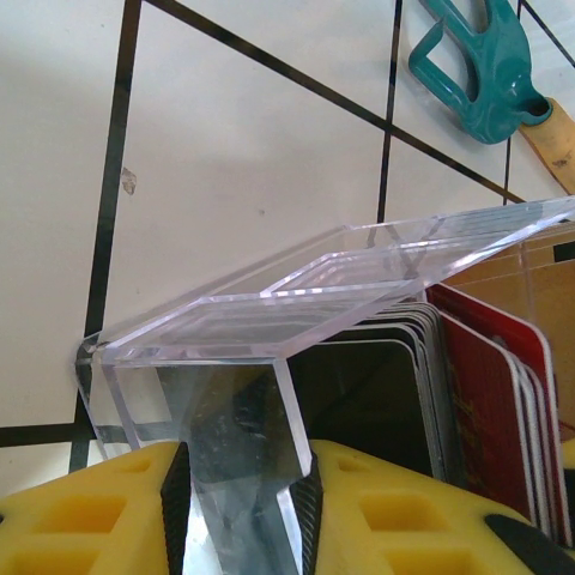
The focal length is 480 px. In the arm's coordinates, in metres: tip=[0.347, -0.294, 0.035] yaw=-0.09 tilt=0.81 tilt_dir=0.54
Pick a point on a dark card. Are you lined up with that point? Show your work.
Dark card: pixel (369, 395)
Where the gripper would land if lowered straight down: (242, 462)
Offset right in the image ~ 0.012 m
Offset up in the image ~ 0.015 m
Image right, in the arm's axes = (cos(yaw), sin(yaw)) = (cos(-0.09), sin(-0.09)) = (0.996, -0.090)
Image up, in the arm's axes = (-sin(yaw), cos(yaw)) = (0.090, 0.996)
Move = offset right * image right + offset up * image up = 0.012 * (0.996, -0.090) + 0.015 * (0.090, 0.996) = (0.013, 0.014) m
Target = tip + move = (0.347, -0.294) + (0.013, 0.014) = (0.360, -0.280) m
Distance to move = sqrt(0.013**2 + 0.014**2) = 0.019 m
Lined up (within 0.02 m)? 0.019 < 0.02, so yes
